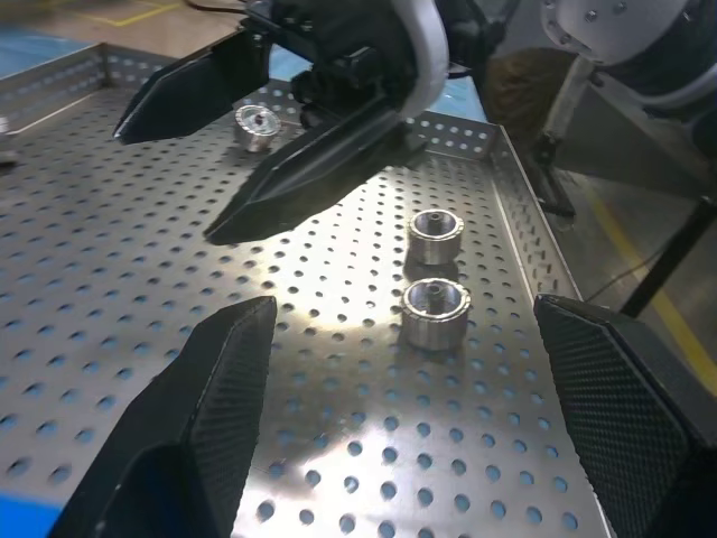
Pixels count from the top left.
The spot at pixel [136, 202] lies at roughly 0.29 m from the camera.
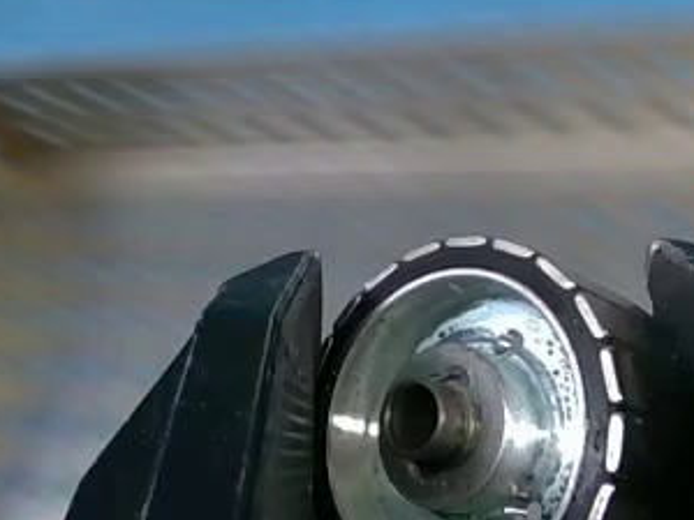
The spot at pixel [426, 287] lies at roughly 0.10 m from the camera.
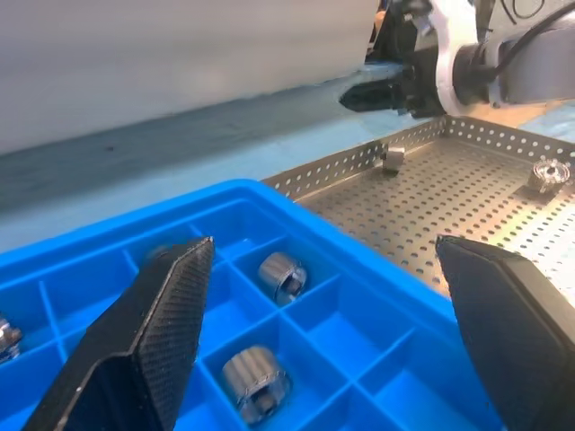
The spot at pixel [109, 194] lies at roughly 0.39 m from the camera.
